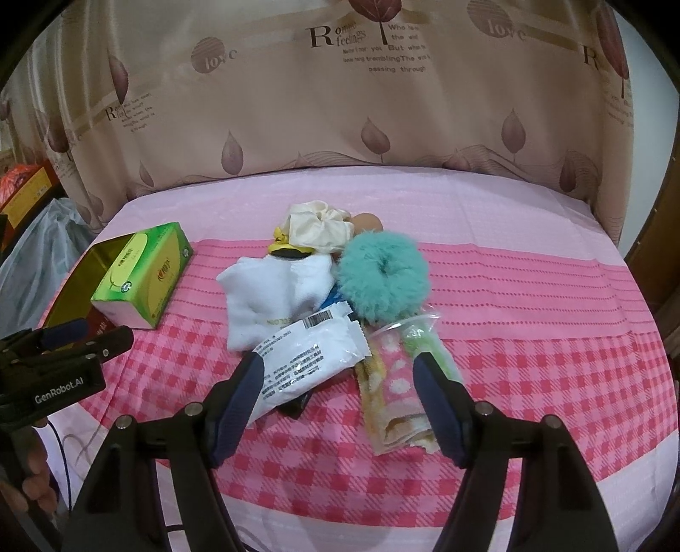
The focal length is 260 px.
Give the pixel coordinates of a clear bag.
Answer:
(418,336)

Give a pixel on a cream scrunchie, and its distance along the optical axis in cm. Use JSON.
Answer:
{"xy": [318, 227], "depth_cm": 24.8}

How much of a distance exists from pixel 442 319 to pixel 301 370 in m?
0.137

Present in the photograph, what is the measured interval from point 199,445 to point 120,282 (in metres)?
0.270

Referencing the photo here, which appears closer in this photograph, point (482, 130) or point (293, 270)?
point (293, 270)

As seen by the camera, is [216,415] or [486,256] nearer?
[216,415]

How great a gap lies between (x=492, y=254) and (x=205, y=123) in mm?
539

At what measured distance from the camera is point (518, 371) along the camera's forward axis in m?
0.184

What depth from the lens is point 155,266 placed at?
249mm

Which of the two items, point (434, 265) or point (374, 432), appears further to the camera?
point (434, 265)

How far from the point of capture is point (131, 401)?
19.4 centimetres

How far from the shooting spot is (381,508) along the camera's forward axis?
0.134 metres

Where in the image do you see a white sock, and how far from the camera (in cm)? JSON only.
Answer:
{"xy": [272, 293], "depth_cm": 20.9}

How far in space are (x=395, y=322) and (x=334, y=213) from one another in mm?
140

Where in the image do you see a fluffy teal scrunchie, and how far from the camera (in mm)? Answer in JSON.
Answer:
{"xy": [382, 278], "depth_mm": 198}

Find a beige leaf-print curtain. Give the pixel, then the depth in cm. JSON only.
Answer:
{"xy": [340, 106], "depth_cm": 35.0}

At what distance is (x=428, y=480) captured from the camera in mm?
143

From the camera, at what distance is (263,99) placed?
1.150ft

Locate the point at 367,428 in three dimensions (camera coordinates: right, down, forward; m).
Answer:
(0.020, 0.100, 0.169)

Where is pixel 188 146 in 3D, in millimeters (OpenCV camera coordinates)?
(-320, -305, 428)

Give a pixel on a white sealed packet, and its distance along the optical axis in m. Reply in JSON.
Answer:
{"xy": [306, 359], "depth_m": 0.175}

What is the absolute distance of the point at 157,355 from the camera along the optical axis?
22.9 cm

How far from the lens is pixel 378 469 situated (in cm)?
15.4
